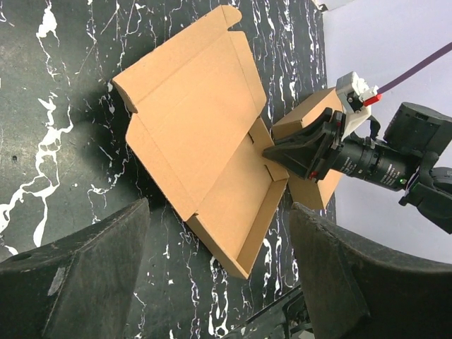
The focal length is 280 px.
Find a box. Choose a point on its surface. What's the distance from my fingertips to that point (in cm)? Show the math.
Where the fingertips would meet: pixel (217, 206), depth ≈ 14.9 cm
Box: pixel (193, 94), depth ≈ 30.2 cm
Ahead = object depth - fingertip depth = 30.2 - 14.9 = 15.3 cm
Right of the fingertips ≈ -2.8 cm
Down from the fingertips ≈ -10.2 cm
Total distance = √(ahead² + right² + down²) = √(15.3² + (-2.8)² + (-10.2)²) = 18.6 cm
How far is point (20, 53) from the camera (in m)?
0.215
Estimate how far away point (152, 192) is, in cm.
30.1
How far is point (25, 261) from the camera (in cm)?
6.7
